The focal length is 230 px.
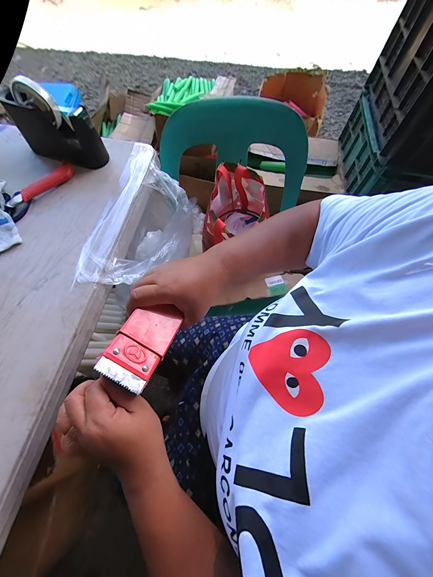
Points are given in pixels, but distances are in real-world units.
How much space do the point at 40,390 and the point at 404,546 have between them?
404 millimetres

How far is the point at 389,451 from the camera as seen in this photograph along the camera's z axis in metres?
0.138

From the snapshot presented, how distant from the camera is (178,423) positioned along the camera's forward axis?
0.466m

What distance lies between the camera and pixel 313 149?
1.089 m

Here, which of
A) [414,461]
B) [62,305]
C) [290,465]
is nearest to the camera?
[414,461]

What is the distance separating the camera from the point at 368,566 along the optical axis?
0.121 metres

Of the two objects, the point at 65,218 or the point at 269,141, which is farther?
the point at 269,141

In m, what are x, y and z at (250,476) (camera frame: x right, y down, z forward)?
(0.028, 0.152, 0.183)

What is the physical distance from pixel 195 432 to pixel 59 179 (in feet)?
1.910

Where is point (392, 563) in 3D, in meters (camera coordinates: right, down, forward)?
(0.090, 0.141, 0.115)

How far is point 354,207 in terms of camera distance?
0.279 metres

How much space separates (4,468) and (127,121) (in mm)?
1445

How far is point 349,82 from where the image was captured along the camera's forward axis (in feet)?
6.823

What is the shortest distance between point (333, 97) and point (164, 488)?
8.983 feet

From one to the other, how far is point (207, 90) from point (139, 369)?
1.430m

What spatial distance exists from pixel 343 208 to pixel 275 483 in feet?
0.960

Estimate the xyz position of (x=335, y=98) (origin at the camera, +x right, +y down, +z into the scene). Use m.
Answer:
(0.991, -1.575, 2.025)

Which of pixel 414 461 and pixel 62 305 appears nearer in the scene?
pixel 414 461

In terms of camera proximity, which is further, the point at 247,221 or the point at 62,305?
the point at 247,221

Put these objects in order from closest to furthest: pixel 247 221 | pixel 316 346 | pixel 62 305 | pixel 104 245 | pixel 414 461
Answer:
pixel 414 461 → pixel 316 346 → pixel 62 305 → pixel 104 245 → pixel 247 221

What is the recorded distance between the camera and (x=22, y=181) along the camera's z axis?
0.515 metres

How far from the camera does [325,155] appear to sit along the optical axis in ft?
3.641

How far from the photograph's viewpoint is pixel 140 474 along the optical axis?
0.219m
